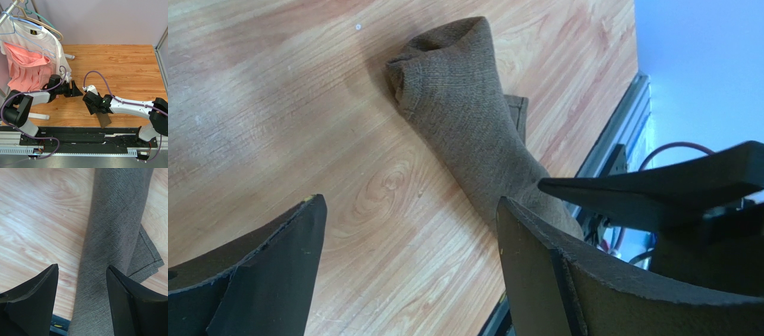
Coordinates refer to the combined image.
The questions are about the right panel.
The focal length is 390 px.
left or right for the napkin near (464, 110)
Easy: right.

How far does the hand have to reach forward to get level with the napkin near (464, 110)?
Looks like 3.4in.

